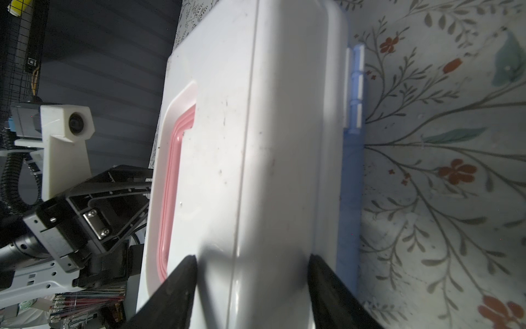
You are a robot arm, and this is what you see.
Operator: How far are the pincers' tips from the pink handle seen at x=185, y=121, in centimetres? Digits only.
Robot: 10.3
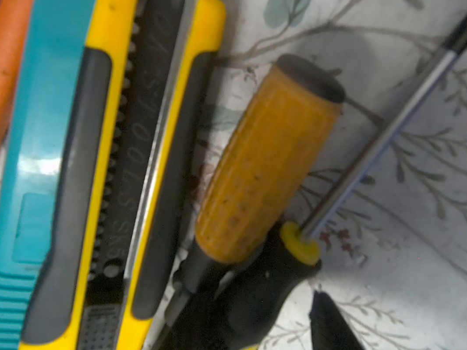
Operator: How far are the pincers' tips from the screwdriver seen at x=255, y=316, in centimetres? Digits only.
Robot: 0.5
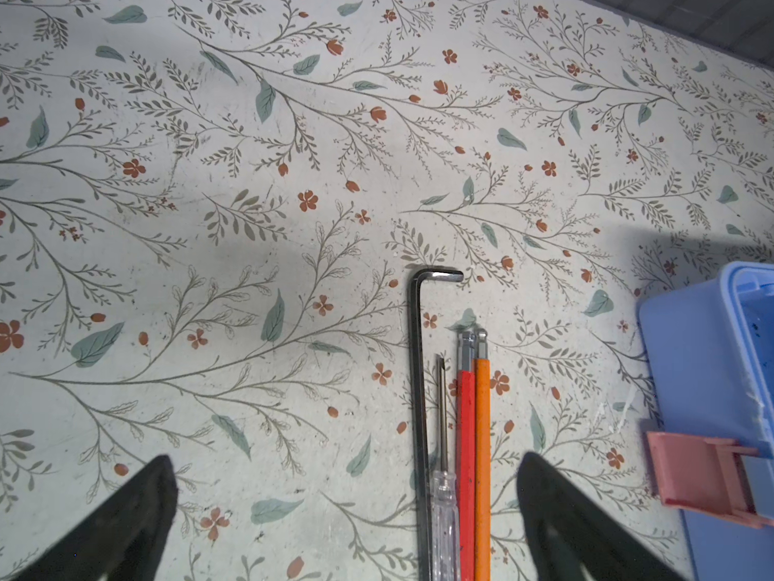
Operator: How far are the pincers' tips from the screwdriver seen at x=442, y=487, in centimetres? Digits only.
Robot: 16.6
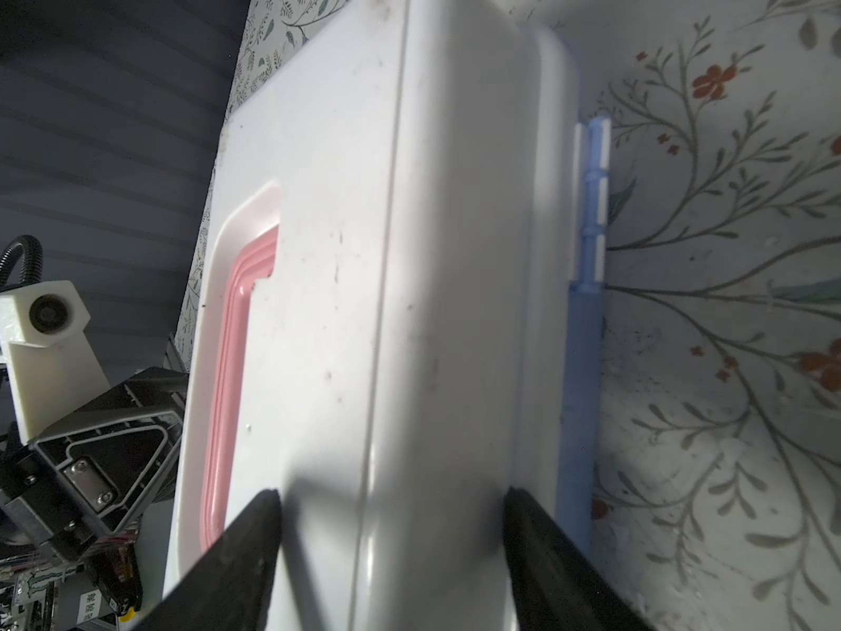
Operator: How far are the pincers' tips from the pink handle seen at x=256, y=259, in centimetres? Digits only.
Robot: 9.1
